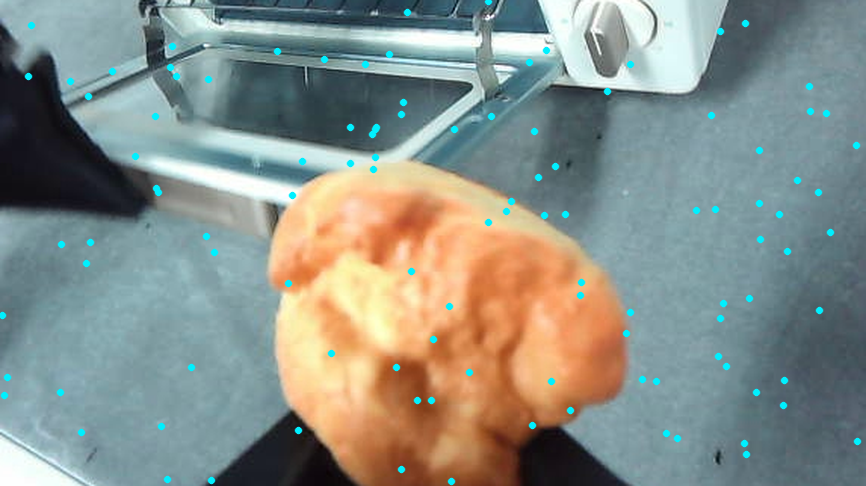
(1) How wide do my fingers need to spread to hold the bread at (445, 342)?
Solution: ~4.6 centimeters
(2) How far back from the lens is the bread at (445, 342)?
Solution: ~8.6 centimeters
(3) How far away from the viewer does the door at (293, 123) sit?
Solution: ~47.6 centimeters
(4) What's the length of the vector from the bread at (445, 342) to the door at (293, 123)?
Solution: ~41.0 centimeters
